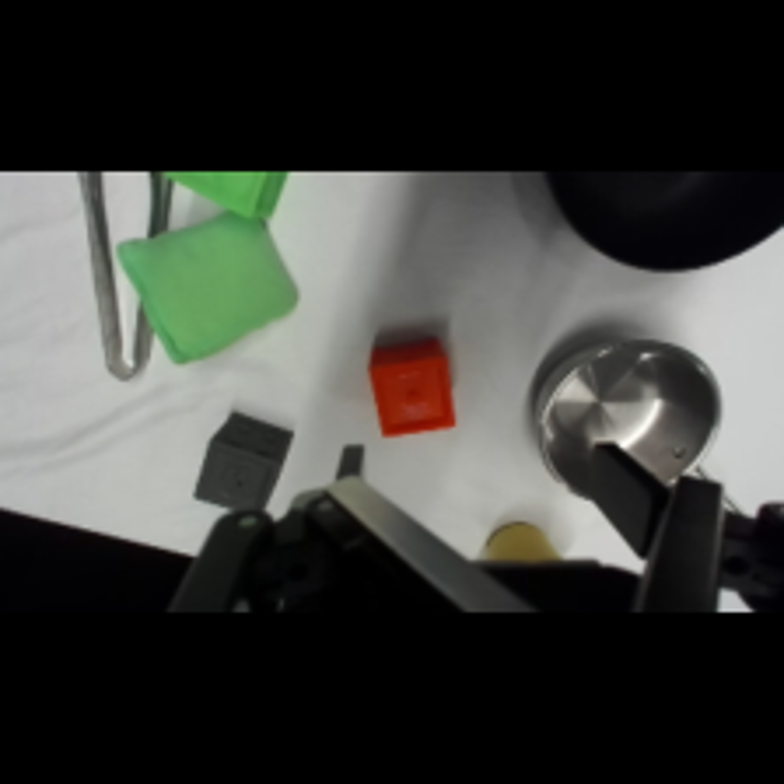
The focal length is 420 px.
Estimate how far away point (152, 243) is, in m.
0.266
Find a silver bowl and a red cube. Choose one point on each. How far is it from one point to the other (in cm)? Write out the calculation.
Silver bowl: at (659, 404), depth ≈ 35.5 cm
Red cube: at (411, 386), depth ≈ 30.8 cm
Gap in the image plane ≈ 21.1 cm
Depth gap = 35.5 − 30.8 = 4.7 cm
Distance = √(gap in the image plane² + depth gap²) = √(21.1² + 4.7²) = 21.6 cm
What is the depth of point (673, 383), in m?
0.335
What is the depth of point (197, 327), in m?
0.281
